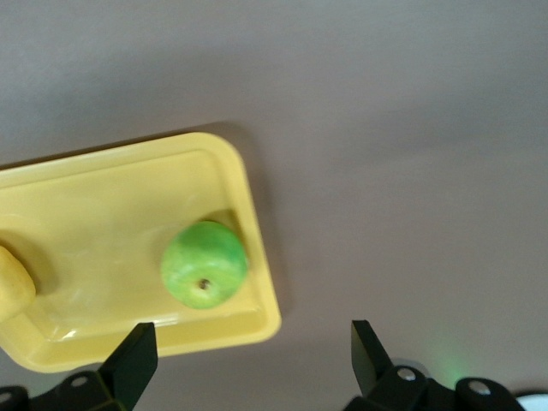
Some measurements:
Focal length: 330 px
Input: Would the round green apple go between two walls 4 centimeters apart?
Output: no
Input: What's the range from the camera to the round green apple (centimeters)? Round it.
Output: Close to 29 centimeters.
